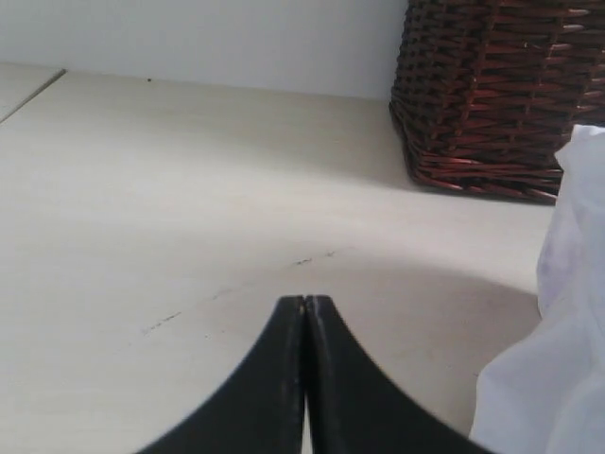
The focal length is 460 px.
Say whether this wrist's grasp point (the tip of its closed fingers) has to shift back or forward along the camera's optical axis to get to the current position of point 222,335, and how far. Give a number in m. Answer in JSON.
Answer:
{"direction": "forward", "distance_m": 0.196}

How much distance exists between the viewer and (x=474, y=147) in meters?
0.446

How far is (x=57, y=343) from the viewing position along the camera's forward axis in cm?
30.1

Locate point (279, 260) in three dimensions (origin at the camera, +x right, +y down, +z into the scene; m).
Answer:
(-0.017, 0.045, 0.380)

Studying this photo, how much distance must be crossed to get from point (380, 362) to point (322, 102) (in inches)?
16.61

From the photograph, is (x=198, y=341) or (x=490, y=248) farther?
(x=490, y=248)

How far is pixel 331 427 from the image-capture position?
6.4 centimetres

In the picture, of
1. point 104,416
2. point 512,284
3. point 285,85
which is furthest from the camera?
point 285,85

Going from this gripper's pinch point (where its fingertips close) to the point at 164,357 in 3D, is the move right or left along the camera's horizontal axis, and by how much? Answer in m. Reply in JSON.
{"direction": "left", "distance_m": 0.088}

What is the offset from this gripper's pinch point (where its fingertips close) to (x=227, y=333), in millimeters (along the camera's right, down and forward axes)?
(-51, 55, 198)

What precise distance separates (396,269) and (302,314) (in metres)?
0.291

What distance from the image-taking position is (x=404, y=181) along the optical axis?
0.495 meters

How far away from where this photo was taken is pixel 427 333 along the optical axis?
0.330m

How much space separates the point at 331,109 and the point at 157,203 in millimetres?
298

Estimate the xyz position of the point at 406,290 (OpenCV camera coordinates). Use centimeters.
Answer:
(8.3, 6.6, 36.3)

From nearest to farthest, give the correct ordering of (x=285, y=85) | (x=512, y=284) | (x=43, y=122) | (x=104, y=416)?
(x=104, y=416) → (x=512, y=284) → (x=43, y=122) → (x=285, y=85)

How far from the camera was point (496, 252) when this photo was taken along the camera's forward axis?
411mm

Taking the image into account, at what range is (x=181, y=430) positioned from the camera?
6.3cm

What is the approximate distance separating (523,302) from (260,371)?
1.107 feet

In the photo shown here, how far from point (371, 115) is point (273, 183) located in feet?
0.714

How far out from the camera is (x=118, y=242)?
0.383m

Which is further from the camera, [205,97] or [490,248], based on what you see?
[205,97]

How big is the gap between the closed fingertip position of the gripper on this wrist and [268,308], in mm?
223

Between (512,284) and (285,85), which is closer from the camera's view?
(512,284)

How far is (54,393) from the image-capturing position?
274mm

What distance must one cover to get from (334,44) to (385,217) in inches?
11.86

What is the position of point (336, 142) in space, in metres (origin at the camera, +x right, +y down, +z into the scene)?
(0.042, -0.076, 0.556)
